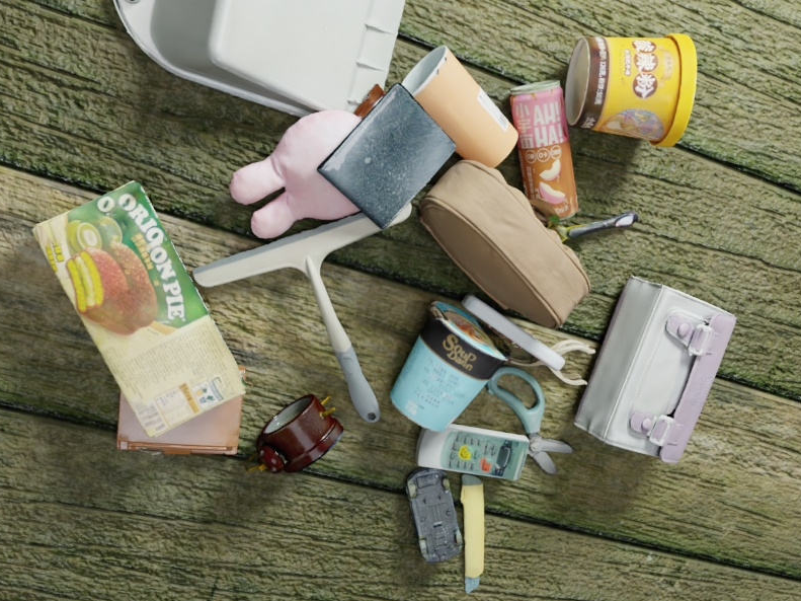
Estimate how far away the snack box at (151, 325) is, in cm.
95.1
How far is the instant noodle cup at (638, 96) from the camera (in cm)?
100.5
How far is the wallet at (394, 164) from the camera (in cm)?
94.7
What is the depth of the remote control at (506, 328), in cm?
106.9
